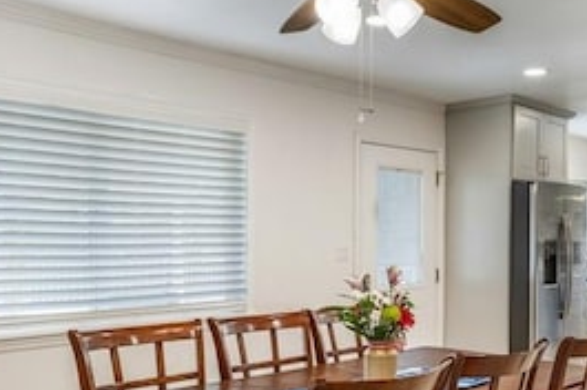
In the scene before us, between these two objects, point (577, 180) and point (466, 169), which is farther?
point (577, 180)

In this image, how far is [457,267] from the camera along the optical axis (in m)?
5.49

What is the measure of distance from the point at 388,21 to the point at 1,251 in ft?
7.48

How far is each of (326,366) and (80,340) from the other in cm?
103

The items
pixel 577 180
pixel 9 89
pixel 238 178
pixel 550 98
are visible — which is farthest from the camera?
pixel 577 180

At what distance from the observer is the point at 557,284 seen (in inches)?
210

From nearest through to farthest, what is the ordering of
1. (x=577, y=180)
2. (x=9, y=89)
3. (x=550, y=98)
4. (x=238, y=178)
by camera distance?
(x=9, y=89) < (x=238, y=178) < (x=550, y=98) < (x=577, y=180)

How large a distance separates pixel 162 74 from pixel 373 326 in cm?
214

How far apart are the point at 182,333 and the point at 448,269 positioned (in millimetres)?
3310

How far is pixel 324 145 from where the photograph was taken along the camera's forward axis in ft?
15.5

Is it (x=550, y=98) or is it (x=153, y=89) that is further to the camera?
(x=550, y=98)

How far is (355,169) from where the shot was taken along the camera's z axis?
4.89 meters

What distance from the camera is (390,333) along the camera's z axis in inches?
97.1

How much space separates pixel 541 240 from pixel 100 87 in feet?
11.0

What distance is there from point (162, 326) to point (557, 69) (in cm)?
301

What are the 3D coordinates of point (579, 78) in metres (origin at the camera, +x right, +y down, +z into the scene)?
(1.92, -0.77, 4.54)

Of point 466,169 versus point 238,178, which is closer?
point 238,178

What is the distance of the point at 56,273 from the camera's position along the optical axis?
364 centimetres

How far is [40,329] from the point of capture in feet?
11.6

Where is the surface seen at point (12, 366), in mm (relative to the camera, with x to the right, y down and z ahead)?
(-1324, 827, 3421)

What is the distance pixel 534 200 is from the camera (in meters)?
5.12

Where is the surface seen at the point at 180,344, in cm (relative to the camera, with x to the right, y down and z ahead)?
(-62, 84, 393)

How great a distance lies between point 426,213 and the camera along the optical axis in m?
5.45
